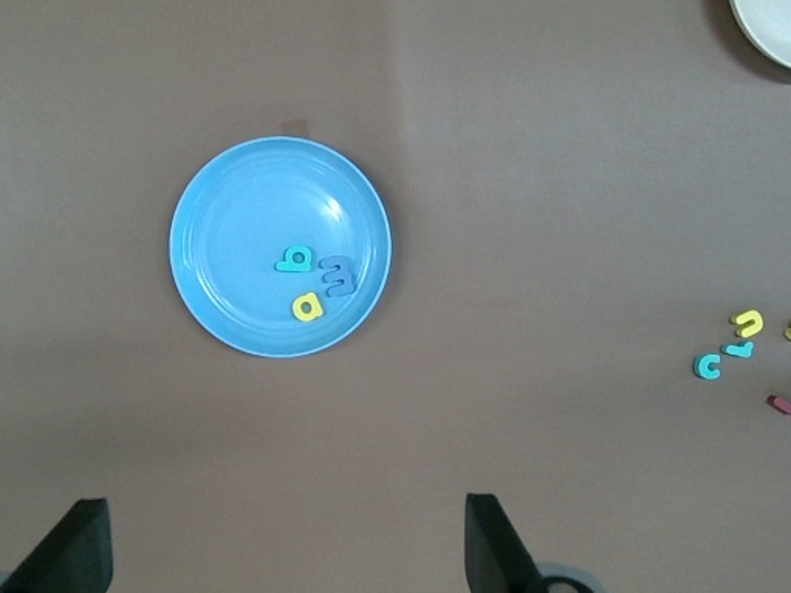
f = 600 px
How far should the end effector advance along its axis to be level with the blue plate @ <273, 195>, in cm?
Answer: 39.9 centimetres
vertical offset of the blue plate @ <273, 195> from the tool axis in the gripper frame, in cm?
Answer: up: 10.6 centimetres
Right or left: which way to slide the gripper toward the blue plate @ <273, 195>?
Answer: left
